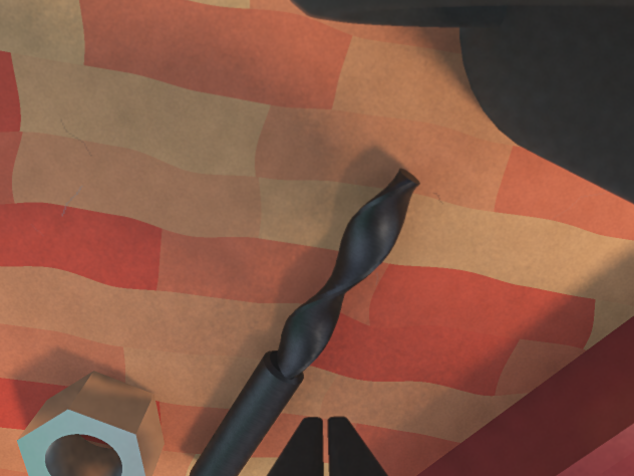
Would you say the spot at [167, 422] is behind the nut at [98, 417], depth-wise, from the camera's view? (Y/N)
Y
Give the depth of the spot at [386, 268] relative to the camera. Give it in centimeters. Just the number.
13.8
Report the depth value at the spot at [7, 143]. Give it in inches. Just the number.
4.9
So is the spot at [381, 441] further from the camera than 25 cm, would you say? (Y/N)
N
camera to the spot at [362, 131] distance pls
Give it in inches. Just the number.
4.9
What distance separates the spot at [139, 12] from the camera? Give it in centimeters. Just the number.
11.5
